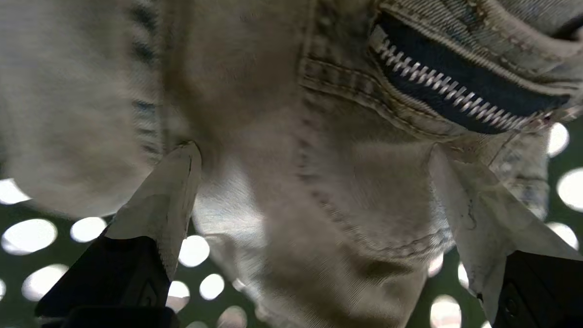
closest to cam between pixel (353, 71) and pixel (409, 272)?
Pixel (353, 71)
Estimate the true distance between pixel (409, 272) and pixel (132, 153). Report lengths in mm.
131 mm
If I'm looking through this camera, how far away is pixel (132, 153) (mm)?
133 mm
